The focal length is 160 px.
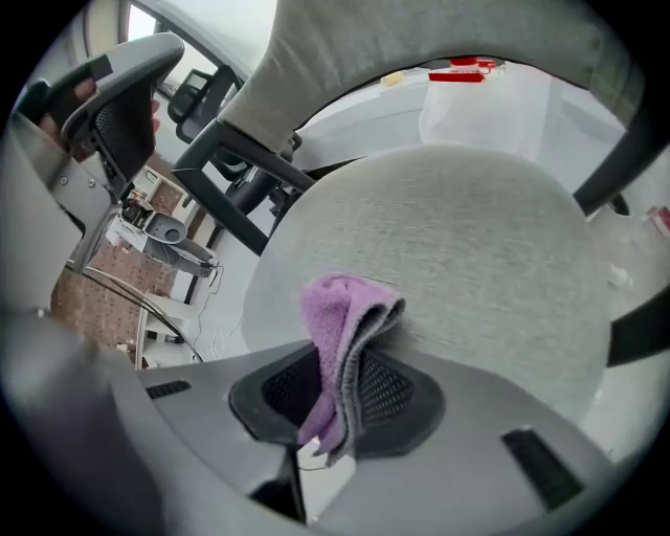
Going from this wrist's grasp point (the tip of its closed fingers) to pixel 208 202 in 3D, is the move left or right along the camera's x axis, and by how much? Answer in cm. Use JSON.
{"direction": "left", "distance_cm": 18.9}

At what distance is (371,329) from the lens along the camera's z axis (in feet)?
0.29

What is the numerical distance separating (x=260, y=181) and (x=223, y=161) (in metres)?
0.52

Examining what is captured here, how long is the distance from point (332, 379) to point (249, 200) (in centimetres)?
70.5

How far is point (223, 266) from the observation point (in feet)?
4.86

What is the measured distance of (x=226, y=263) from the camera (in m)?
1.46

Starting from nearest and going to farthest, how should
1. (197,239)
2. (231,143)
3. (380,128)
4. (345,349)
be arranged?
(345,349)
(231,143)
(380,128)
(197,239)

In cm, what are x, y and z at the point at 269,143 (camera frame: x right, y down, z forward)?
(-11.9, -20.6, 22.1)

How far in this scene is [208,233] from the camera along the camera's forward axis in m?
2.06

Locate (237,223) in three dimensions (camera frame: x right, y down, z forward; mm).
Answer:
(-167, -66, 230)

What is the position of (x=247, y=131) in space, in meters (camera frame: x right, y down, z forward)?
(-0.145, -0.211, 0.187)

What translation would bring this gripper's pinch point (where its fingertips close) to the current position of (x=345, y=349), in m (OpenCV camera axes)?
(0.011, -0.003, -0.021)

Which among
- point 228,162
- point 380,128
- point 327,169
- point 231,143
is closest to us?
point 231,143

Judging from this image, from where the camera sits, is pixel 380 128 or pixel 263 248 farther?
pixel 380 128

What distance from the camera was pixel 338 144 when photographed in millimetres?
776

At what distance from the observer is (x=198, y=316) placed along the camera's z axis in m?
1.45

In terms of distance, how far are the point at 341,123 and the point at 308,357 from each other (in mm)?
974

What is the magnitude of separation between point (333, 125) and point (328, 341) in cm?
99.1

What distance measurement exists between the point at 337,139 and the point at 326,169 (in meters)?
0.27

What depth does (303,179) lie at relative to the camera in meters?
0.29

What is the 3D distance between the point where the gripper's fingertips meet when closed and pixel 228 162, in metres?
1.15

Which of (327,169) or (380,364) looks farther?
(327,169)

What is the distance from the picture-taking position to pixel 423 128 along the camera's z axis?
29.2 centimetres

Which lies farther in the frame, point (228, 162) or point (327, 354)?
point (228, 162)

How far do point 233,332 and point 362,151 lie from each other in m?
1.47

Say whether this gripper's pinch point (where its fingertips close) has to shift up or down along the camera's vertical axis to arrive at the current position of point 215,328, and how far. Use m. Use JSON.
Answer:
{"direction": "down", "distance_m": 0.531}

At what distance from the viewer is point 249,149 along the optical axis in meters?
0.21
